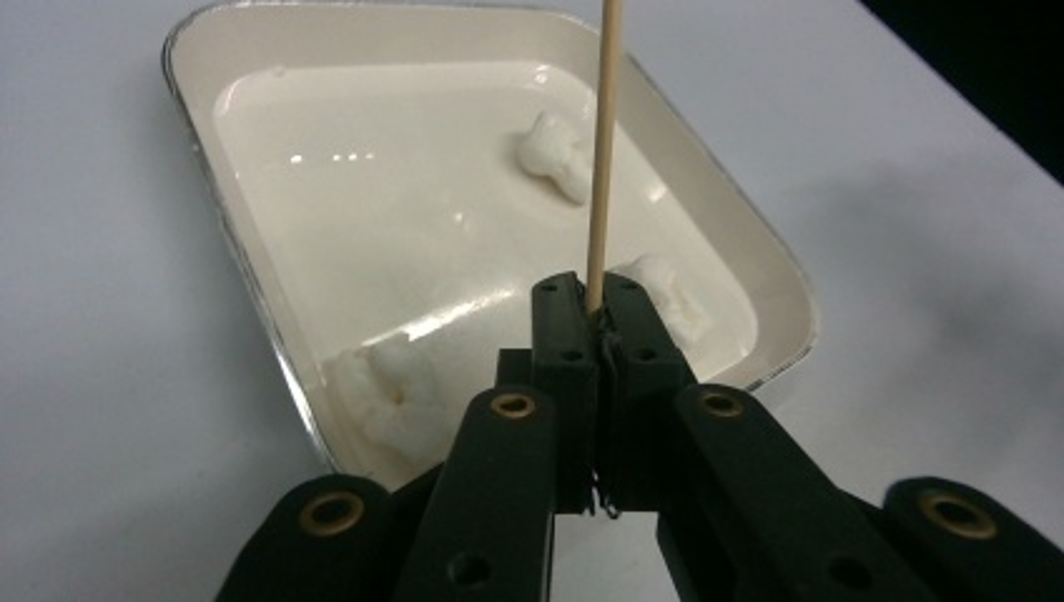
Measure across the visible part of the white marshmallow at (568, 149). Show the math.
Actual size ~ 1.6 cm
Edge pixels: (551, 176), (579, 133)
Apparent size = sqrt((579 - 551)**2 + (176 - 133)**2) = 51 px
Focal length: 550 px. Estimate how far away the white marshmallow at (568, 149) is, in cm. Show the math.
Depth = focal length * actual size / apparent size = 550 * 1.6 / 51 = 17.3 cm
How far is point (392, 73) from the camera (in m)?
0.173
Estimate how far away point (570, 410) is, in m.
0.076
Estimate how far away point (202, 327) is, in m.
0.114
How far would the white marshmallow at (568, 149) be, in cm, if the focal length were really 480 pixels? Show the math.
Depth = focal length * actual size / apparent size = 480 * 1.6 / 51 = 15.1 cm
